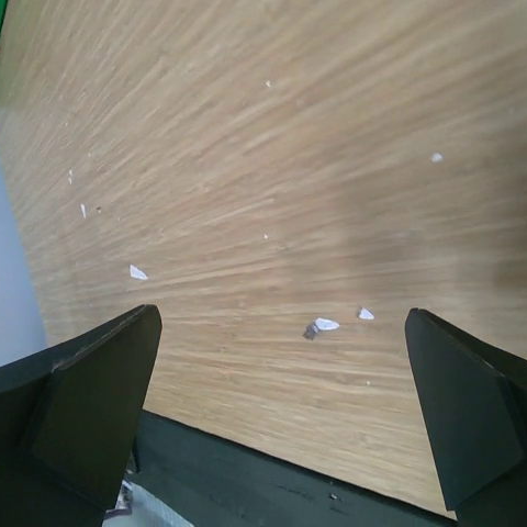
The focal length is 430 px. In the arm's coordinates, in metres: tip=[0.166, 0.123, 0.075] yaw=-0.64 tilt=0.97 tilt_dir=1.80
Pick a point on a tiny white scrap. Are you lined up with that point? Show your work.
Tiny white scrap: pixel (324, 324)
Where the gripper would land, going straight down: (392, 273)
Offset right in the picture ~ -0.039 m
Offset up in the picture ~ -0.039 m
Picture right, in the arm's axes = (cos(yaw), sin(yaw)) = (cos(-0.64), sin(-0.64)) = (0.802, -0.597)
Picture up, in the arm's axes = (-sin(yaw), cos(yaw)) = (0.597, 0.802)
Move = offset right * picture right + offset up * picture up = -0.039 * (0.802, -0.597) + (-0.039) * (0.597, 0.802) = (-0.055, -0.008) m
Goal = tip + move = (0.166, 0.123) + (-0.055, -0.008) = (0.111, 0.115) m
Length of the move = sqrt((-0.055)**2 + (-0.008)**2) = 0.056 m
Lined up (within 0.02 m)? 0.056 >= 0.02, so no
